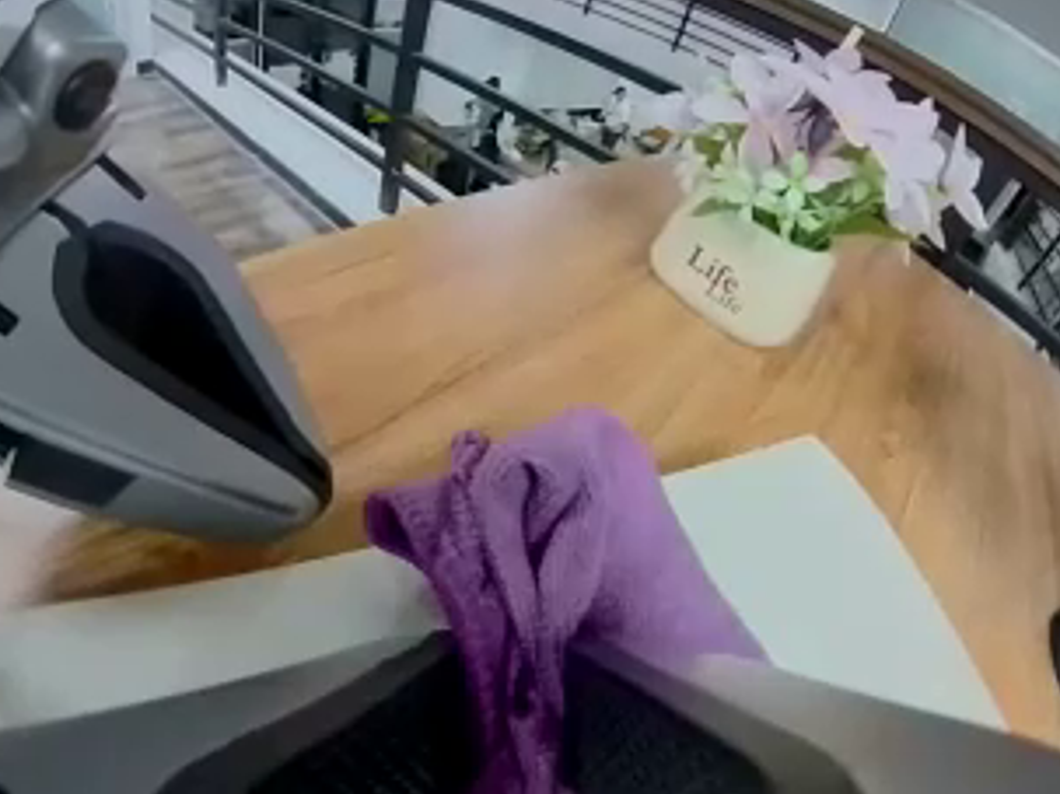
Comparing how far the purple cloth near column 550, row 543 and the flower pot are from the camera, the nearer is the purple cloth.
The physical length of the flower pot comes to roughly 119 millimeters.
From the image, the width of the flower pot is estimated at 69 millimeters.
